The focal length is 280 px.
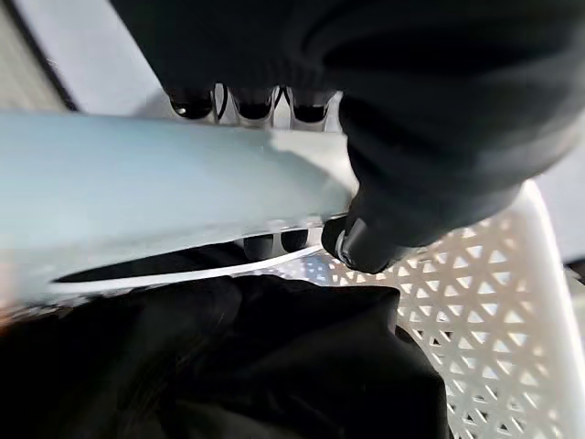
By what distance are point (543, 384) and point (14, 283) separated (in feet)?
0.72

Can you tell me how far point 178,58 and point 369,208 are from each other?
6.3cm

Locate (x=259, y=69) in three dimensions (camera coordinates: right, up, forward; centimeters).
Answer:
(-1.0, 3.9, 6.8)

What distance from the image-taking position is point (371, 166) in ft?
0.21

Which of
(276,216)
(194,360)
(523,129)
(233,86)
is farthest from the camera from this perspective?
(194,360)

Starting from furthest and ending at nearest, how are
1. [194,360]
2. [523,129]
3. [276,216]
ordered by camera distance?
[194,360], [276,216], [523,129]

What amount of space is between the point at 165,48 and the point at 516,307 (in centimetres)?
18.0

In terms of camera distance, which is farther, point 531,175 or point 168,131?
point 168,131

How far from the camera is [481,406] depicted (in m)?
0.17

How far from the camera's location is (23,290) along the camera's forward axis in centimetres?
8.7

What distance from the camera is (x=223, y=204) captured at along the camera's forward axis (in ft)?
0.32

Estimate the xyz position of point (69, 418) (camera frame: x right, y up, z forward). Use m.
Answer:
(-0.080, -0.063, 0.099)

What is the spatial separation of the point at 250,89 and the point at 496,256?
0.460ft

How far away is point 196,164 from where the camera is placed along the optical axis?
90 mm

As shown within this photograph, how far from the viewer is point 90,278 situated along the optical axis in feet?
0.34

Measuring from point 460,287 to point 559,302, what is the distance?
1.72 inches

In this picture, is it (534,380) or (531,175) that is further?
(534,380)

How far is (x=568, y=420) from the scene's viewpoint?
14.0 cm

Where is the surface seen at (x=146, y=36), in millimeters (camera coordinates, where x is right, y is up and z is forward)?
(-36, 47, 67)

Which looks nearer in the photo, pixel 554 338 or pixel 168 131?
pixel 168 131

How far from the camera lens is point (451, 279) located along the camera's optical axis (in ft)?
0.57

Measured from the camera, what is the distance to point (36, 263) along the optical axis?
0.08m

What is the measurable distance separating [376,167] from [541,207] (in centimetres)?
11.3
